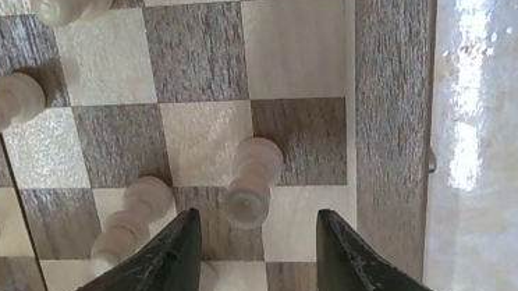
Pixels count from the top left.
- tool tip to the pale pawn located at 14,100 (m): 0.085
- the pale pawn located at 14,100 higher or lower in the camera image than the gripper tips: higher
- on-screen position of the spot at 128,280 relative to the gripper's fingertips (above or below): below
